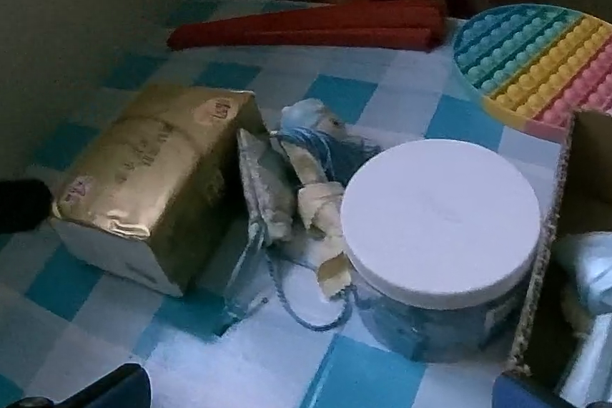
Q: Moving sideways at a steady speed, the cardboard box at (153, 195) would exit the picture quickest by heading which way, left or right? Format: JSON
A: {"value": "left"}
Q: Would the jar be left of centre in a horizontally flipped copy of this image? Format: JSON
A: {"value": "yes"}
